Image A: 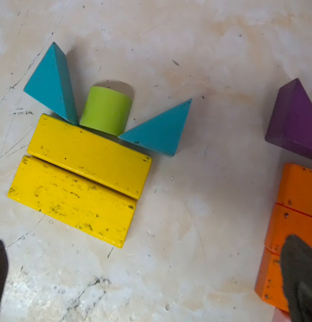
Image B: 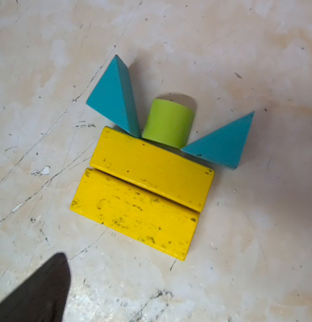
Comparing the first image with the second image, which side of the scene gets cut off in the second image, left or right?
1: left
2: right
2

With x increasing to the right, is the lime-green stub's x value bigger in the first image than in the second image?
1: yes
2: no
2

